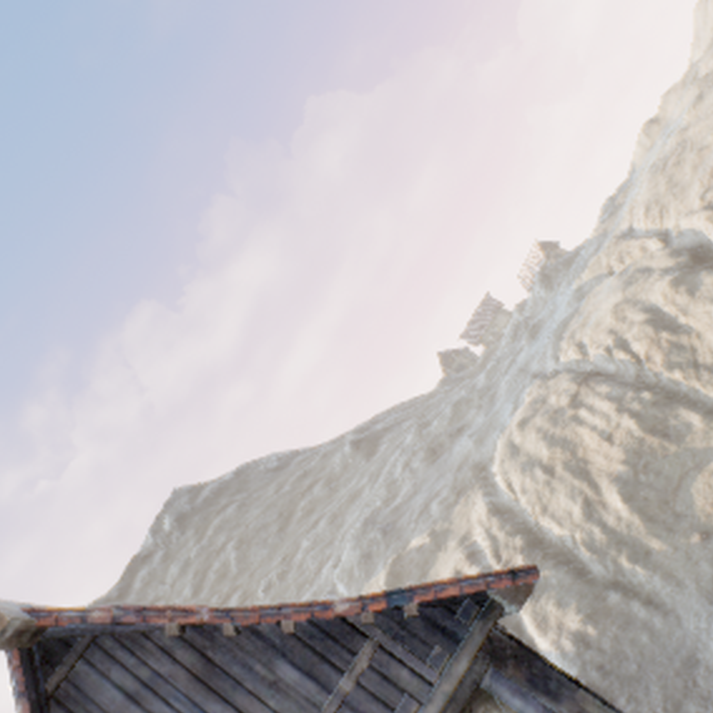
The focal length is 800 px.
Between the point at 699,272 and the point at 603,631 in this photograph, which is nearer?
the point at 603,631

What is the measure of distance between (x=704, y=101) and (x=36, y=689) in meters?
57.3

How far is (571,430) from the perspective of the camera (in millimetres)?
43708

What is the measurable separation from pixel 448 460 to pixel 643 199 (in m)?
24.1

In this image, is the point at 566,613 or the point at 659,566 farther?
the point at 566,613

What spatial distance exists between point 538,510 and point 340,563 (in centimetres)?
2719

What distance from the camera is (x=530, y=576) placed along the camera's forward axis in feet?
18.8

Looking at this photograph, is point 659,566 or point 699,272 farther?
point 699,272

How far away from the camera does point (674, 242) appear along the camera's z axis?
159 feet

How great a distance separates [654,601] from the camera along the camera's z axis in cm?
3225

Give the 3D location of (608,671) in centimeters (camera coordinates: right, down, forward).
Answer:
(951, 1202, 3109)

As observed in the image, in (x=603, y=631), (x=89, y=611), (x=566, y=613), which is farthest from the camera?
(x=566, y=613)

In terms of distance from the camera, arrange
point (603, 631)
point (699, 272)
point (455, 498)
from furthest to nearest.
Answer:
point (455, 498)
point (699, 272)
point (603, 631)

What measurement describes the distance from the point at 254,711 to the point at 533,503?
3908 centimetres

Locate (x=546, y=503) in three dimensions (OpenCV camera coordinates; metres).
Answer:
(9.70, 7.65, 42.26)

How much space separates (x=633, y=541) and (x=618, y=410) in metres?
7.99

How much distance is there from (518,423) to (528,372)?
12822 millimetres

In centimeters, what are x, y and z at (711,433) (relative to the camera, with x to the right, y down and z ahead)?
(1490, 327, 3496)

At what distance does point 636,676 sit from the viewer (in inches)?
1188

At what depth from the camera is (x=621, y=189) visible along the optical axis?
235 ft

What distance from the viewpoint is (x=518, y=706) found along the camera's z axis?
5919mm

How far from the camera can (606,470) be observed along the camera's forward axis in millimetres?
39174

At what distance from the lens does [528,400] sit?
53452 millimetres
